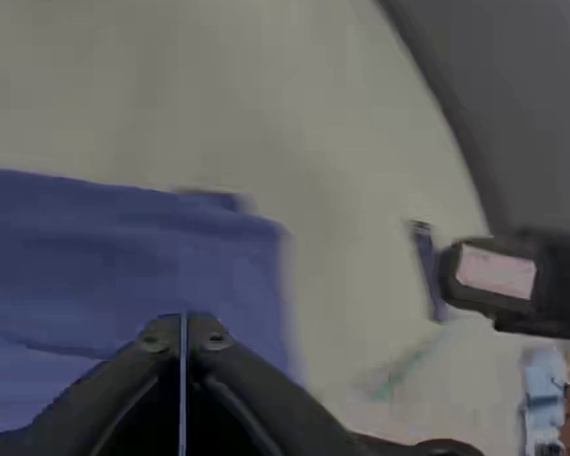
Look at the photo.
From the viewpoint of this photo, the spot at pixel (176, 92) is 306 millimetres away.
The distance between the lens and the spot at pixel (111, 147) is 244 millimetres.
Given the spot at pixel (259, 136) and the spot at pixel (397, 229), the farther one from the lens is the spot at pixel (397, 229).
The spot at pixel (45, 65) is at a depth of 218 millimetres.
As for the spot at pixel (344, 194) and the spot at pixel (362, 102), the farther away is the spot at pixel (362, 102).
